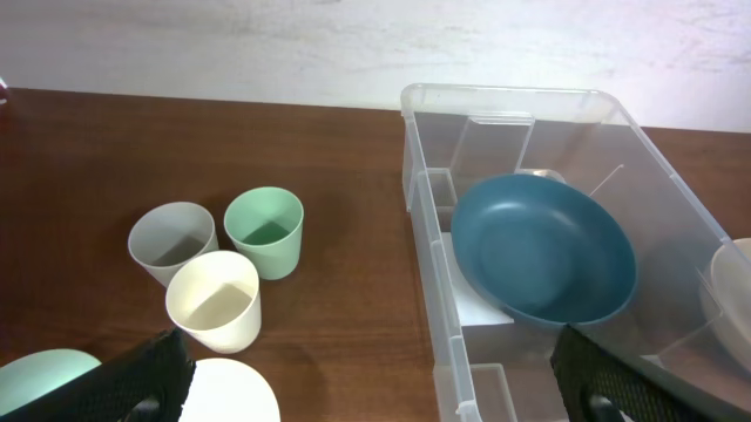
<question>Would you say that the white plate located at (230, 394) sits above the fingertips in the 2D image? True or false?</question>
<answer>False.</answer>
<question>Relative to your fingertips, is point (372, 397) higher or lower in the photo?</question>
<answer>Lower.</answer>
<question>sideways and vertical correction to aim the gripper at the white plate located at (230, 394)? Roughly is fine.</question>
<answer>Left: 126 mm / down: 214 mm.</answer>
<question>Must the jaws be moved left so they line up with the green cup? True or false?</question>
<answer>True.</answer>
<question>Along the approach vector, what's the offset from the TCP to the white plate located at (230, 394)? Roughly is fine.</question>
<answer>154 mm.</answer>
